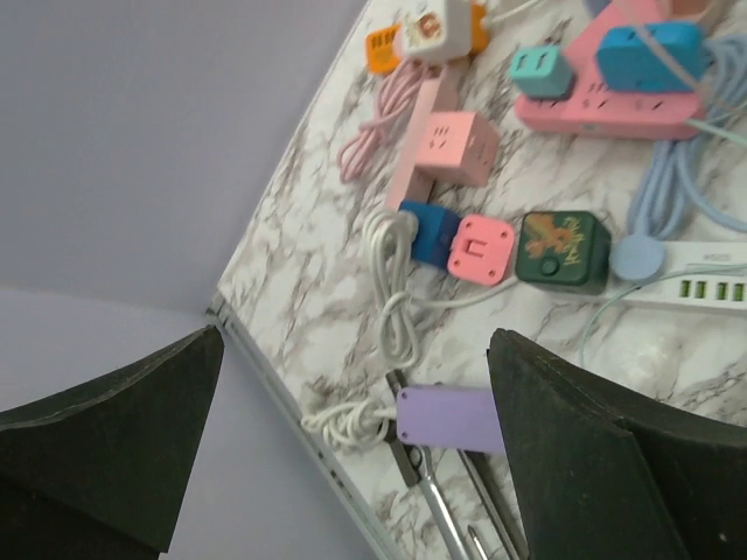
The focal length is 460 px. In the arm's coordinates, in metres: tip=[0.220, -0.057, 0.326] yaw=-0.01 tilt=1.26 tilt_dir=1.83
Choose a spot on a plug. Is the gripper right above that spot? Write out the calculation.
Plug: pixel (540, 70)
Going straight down, the gripper lands at: (603, 389)
Error right in the picture ~ 0.013 m (measured in the arm's xy plane; from this camera angle, the point appears left of the landing spot)
Error up in the picture ~ 0.244 m
Picture right, in the arm's axes = (cos(yaw), sin(yaw)) = (cos(-0.01), sin(-0.01)) = (1.000, -0.010)
Picture up, in the arm's axes = (-sin(yaw), cos(yaw)) = (0.010, 1.000)
Move = error right * picture right + error up * picture up = 0.013 * (1.000, -0.010) + 0.244 * (0.010, 1.000) = (0.015, 0.244) m
New position = tip + move = (0.220, -0.057) + (0.015, 0.244) = (0.235, 0.187) m
Length of the move = sqrt(0.015**2 + 0.244**2) = 0.244 m
Lined up (within 0.02 m)? 0.244 >= 0.02, so no
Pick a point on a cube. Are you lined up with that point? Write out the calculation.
Cube: pixel (458, 151)
Going straight down, the gripper lands at: (603, 389)
Error right in the picture ~ -0.086 m
Error up in the picture ~ 0.230 m
Picture right, in the arm's axes = (cos(yaw), sin(yaw)) = (cos(-0.01), sin(-0.01)) = (1.000, -0.010)
Picture up, in the arm's axes = (-sin(yaw), cos(yaw)) = (0.010, 1.000)
Move = error right * picture right + error up * picture up = -0.086 * (1.000, -0.010) + 0.230 * (0.010, 1.000) = (-0.084, 0.231) m
New position = tip + move = (0.220, -0.057) + (-0.084, 0.231) = (0.136, 0.174) m
Length of the move = sqrt((-0.084)**2 + 0.231**2) = 0.246 m
Lined up (within 0.02 m)? 0.246 >= 0.02, so no
